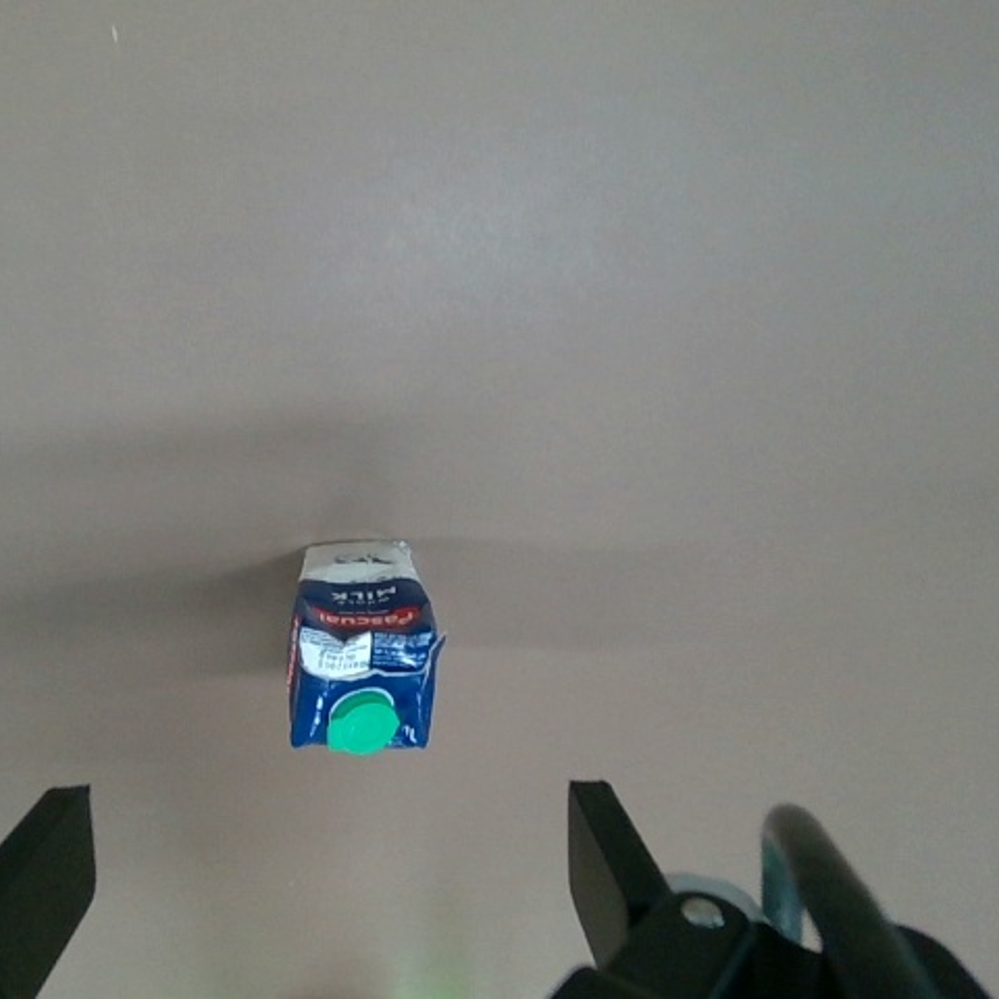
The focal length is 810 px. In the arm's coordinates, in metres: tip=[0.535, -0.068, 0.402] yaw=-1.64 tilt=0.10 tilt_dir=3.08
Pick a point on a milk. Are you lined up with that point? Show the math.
Milk: pixel (365, 671)
Where the gripper would land: (361, 465)
Error right in the picture ≈ 0.004 m
Error up in the picture ≈ -0.065 m
Picture right, in the arm's axes = (cos(yaw), sin(yaw)) = (cos(-1.64), sin(-1.64)) = (-0.069, -0.998)
Picture up, in the arm's axes = (-sin(yaw), cos(yaw)) = (0.998, -0.069)
Move = error right × picture right + error up × picture up = 0.004 × (-0.069, -0.998) + (-0.065) × (0.998, -0.069) = (-0.065, 0.000) m
New position = tip + move = (0.535, -0.068) + (-0.065, 0.000) = (0.470, -0.068) m
Length of the move = √((-0.065)² + 0.000²) = 0.065 m
Lined up (within 0.02 m)? 0.065 ≥ 0.02, so no
